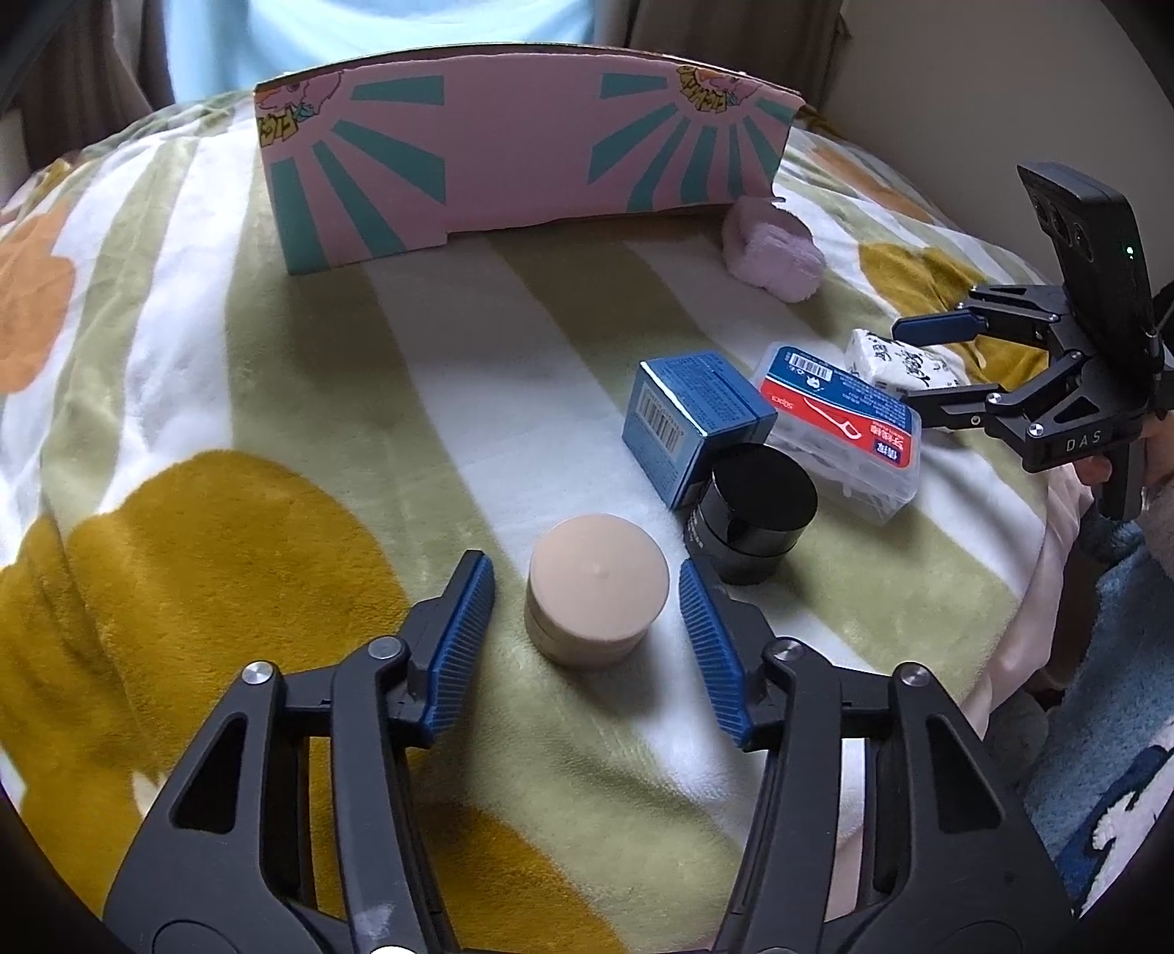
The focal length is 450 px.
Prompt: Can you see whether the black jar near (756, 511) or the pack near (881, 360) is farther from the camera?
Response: The pack

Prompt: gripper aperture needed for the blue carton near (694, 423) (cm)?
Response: 4.7cm

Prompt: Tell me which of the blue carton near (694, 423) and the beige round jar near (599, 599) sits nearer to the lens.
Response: The beige round jar

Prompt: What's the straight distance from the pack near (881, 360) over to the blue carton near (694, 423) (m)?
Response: 0.126m

